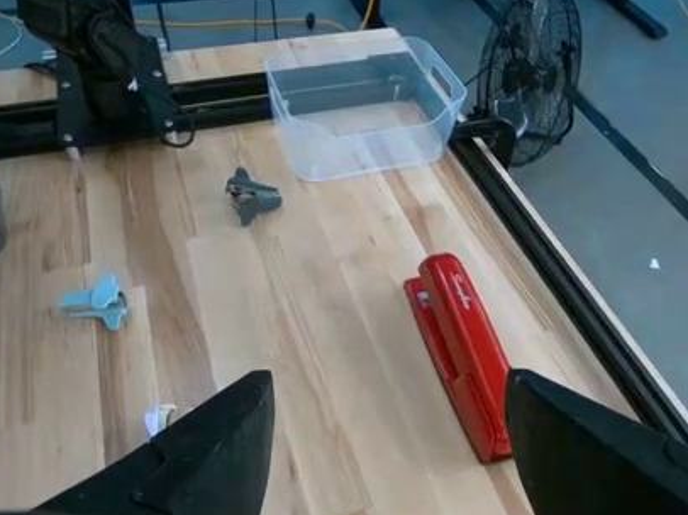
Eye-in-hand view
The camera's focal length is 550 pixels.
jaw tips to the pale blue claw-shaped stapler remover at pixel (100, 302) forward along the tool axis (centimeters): 32.5
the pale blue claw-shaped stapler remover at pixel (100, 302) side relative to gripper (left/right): left
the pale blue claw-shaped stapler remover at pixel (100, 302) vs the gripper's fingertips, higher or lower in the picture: higher
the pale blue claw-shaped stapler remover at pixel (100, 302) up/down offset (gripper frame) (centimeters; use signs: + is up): -10.7
